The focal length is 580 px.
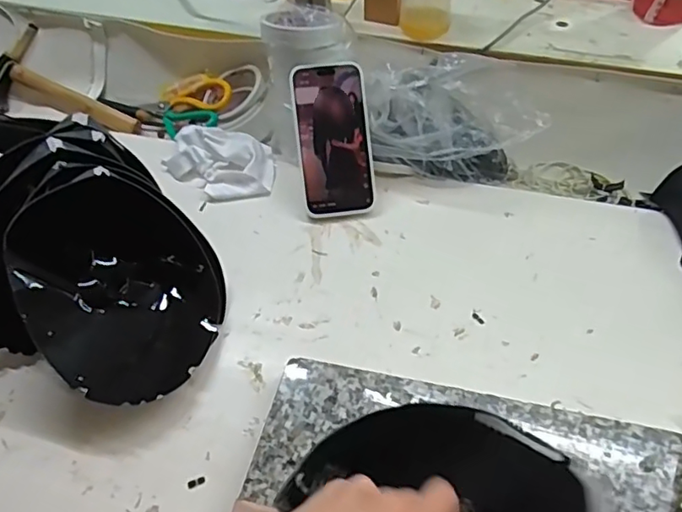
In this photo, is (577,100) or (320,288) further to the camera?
(577,100)

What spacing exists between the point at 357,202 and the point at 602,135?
31.4cm

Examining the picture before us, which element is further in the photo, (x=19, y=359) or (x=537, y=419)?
(x=19, y=359)

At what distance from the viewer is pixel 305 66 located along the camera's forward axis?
25.00 inches

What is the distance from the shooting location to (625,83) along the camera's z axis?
67.0cm

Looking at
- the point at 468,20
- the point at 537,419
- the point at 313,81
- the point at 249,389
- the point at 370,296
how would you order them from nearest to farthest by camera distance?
the point at 537,419 < the point at 249,389 < the point at 370,296 < the point at 313,81 < the point at 468,20

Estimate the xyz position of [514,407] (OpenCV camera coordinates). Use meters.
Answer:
(0.140, 0.122, 0.461)

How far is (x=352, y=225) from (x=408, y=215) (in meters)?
0.064

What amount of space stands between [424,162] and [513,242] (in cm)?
14.1

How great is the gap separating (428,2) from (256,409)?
530 mm

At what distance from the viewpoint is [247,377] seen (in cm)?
51.4

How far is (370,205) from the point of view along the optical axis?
25.42 inches

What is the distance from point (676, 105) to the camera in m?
0.655

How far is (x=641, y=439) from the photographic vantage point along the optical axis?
0.438 metres

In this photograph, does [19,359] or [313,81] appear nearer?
[19,359]

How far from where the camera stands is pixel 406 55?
2.310ft

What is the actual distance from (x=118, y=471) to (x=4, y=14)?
74.3cm

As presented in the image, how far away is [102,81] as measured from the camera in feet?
2.842

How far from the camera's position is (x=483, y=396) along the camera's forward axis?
1.530ft

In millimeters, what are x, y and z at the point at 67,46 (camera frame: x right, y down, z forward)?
(-400, -308, 854)

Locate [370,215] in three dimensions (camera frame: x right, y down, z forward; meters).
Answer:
(0.034, -0.046, 0.644)

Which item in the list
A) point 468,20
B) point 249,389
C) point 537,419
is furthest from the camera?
point 468,20

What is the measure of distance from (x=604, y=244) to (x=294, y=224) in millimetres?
334
